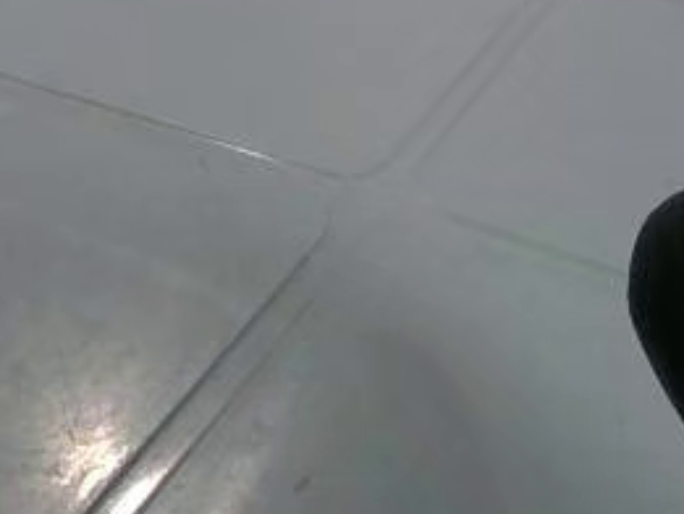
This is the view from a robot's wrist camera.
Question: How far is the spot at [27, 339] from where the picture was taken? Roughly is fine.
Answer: 14 cm

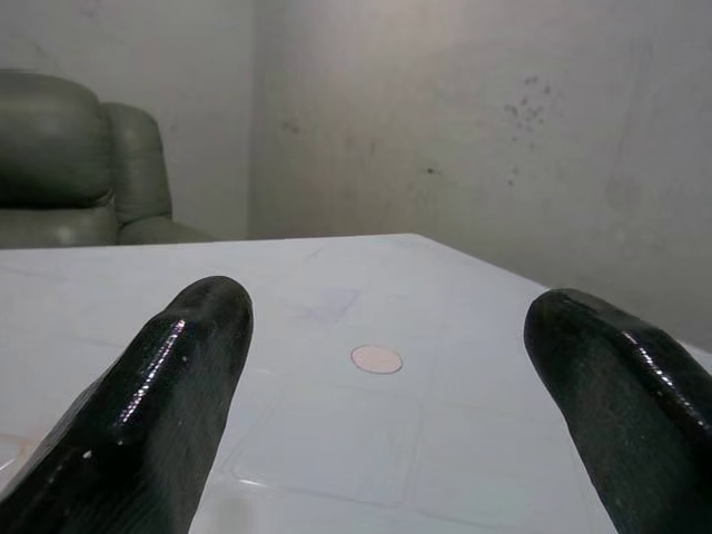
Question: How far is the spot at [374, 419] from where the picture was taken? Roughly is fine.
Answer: 34 cm

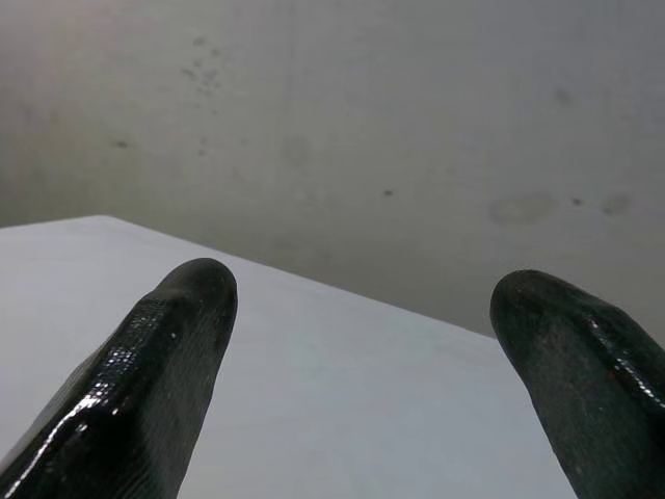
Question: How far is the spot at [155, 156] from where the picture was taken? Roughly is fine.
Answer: 82 cm

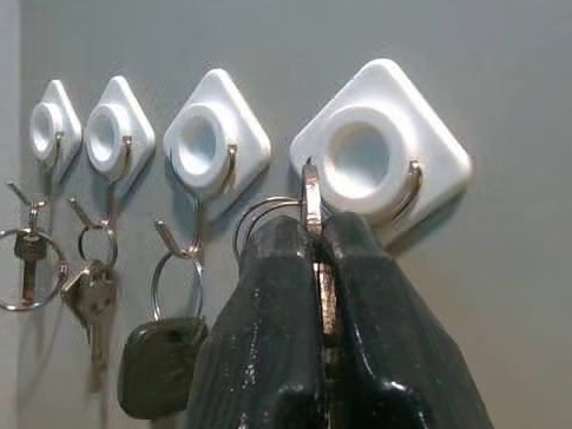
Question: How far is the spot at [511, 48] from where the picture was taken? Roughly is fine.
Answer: 10 cm

